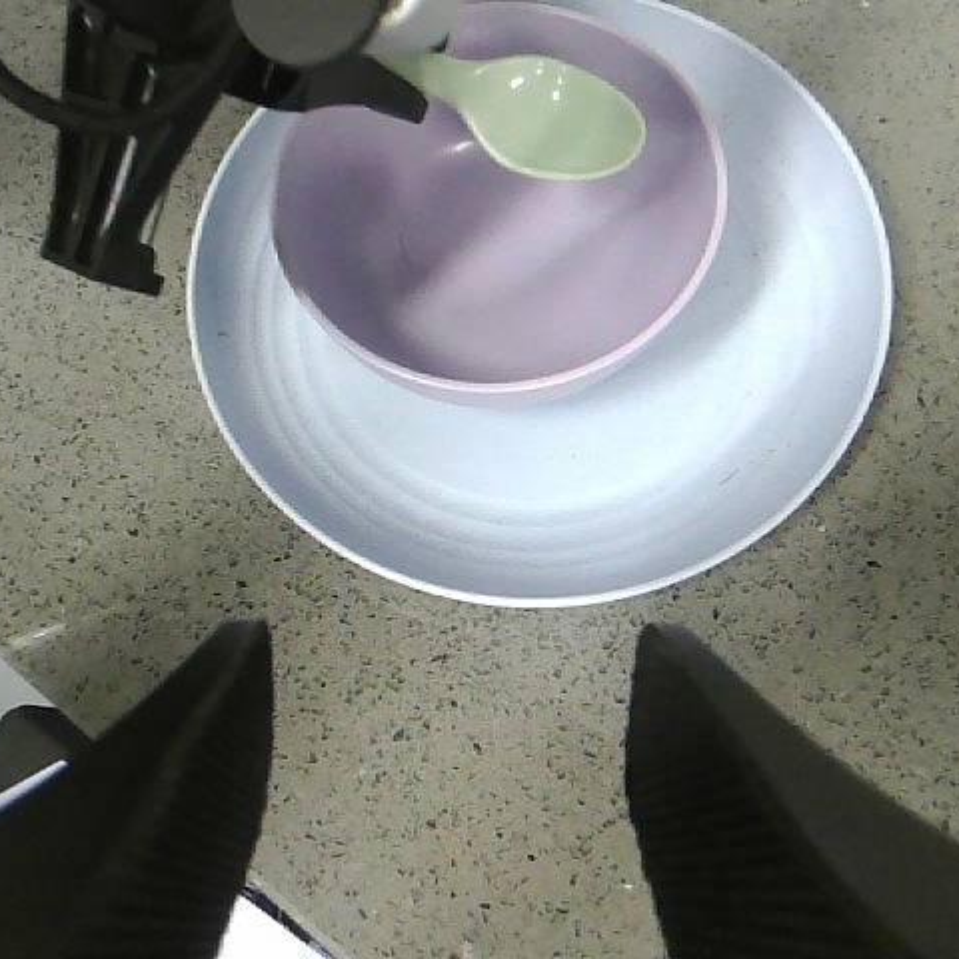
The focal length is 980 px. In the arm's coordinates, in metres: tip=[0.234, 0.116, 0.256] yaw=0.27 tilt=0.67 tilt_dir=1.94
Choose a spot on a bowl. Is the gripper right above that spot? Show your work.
Bowl: pixel (486, 284)
Where the gripper would land: (494, 724)
Offset right in the image ≈ -0.002 m
Offset up in the image ≈ 0.146 m
Image right, in the arm's axes = (cos(yaw), sin(yaw)) = (cos(0.27), sin(0.27)) = (0.964, 0.267)
Image up, in the arm's axes = (-sin(yaw), cos(yaw)) = (-0.267, 0.964)
Move = offset right * image right + offset up * image up = -0.002 * (0.964, 0.267) + 0.146 * (-0.267, 0.964) = (-0.041, 0.140) m
Goal = tip + move = (0.234, 0.116) + (-0.041, 0.140) = (0.193, 0.256) m
Length of the move = sqrt((-0.041)^2 + 0.140^2) = 0.146 m
Lined up (within 0.02 m)? 0.146 >= 0.02, so no
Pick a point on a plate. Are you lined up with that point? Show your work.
Plate: pixel (614, 490)
Where the gripper would land: (494, 724)
Offset right in the image ≈ 0.039 m
Offset up in the image ≈ 0.072 m
Image right, in the arm's axes = (cos(yaw), sin(yaw)) = (cos(0.27), sin(0.27)) = (0.964, 0.267)
Image up, in the arm's axes = (-sin(yaw), cos(yaw)) = (-0.267, 0.964)
Move = offset right * image right + offset up * image up = 0.039 * (0.964, 0.267) + 0.072 * (-0.267, 0.964) = (0.018, 0.080) m
Goal = tip + move = (0.234, 0.116) + (0.018, 0.080) = (0.252, 0.196) m
Length of the move = sqrt(0.018^2 + 0.080^2) = 0.082 m
Lined up (within 0.02 m)? 0.082 >= 0.02, so no
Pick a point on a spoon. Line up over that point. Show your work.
Spoon: pixel (552, 120)
Where the gripper would land: (494, 724)
Offset right in the image ≈ 0.019 m
Offset up in the image ≈ 0.165 m
Image right, in the arm's axes = (cos(yaw), sin(yaw)) = (cos(0.27), sin(0.27)) = (0.964, 0.267)
Image up, in the arm's axes = (-sin(yaw), cos(yaw)) = (-0.267, 0.964)
Move = offset right * image right + offset up * image up = 0.019 * (0.964, 0.267) + 0.165 * (-0.267, 0.964) = (-0.026, 0.164) m
Goal = tip + move = (0.234, 0.116) + (-0.026, 0.164) = (0.208, 0.280) m
Length of the move = sqrt((-0.026)^2 + 0.164^2) = 0.166 m
Already lined up (within 0.02 m)? 0.166 >= 0.02, so no
